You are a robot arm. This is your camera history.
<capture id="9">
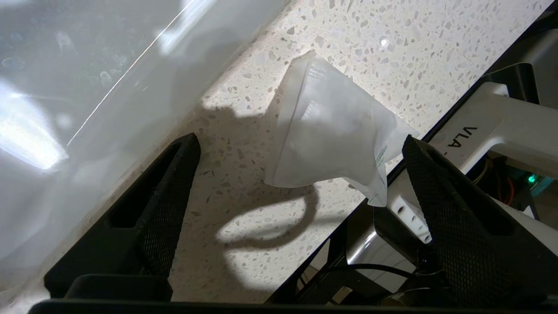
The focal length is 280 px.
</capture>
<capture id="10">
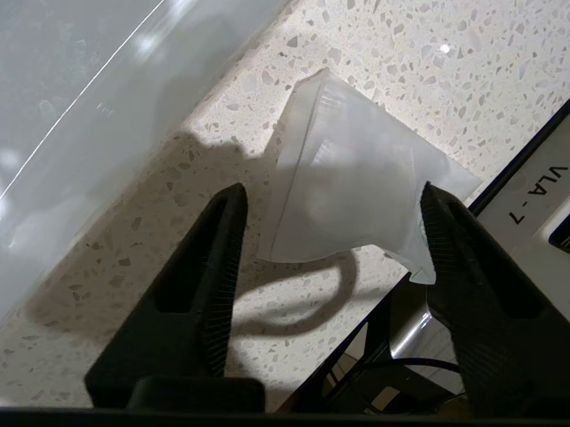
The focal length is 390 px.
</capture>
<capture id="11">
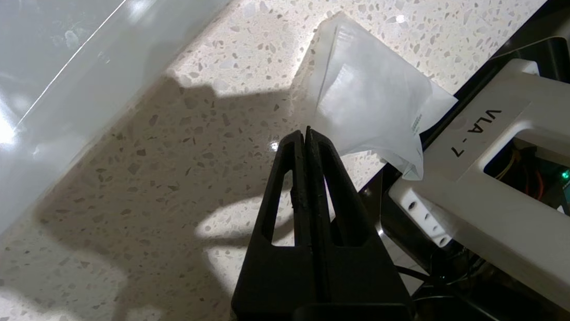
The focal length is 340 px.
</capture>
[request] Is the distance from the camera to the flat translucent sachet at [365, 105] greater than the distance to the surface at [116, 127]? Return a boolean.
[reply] True
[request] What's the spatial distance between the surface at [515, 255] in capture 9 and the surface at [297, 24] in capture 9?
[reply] 11.7 centimetres
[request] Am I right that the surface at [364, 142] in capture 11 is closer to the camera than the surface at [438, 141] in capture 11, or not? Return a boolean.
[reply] True
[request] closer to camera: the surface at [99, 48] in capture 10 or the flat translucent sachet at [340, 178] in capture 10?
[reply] The flat translucent sachet at [340, 178] in capture 10
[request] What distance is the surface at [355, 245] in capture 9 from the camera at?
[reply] 31.6 centimetres
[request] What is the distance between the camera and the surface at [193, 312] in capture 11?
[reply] 19.3 centimetres
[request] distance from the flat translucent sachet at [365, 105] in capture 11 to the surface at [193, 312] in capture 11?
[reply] 14.9 centimetres
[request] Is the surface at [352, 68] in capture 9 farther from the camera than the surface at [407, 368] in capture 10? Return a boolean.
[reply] False
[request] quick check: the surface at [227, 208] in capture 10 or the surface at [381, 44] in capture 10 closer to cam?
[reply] The surface at [227, 208] in capture 10
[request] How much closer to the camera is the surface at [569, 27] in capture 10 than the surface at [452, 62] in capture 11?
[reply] 3.0 centimetres
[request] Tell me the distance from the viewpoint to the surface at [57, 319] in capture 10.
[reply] 13.4 centimetres
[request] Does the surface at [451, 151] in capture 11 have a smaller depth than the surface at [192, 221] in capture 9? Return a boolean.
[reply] False
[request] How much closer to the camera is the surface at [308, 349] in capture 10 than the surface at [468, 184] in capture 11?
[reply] 11.1 centimetres
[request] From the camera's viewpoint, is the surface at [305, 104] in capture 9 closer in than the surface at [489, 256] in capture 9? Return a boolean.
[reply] False
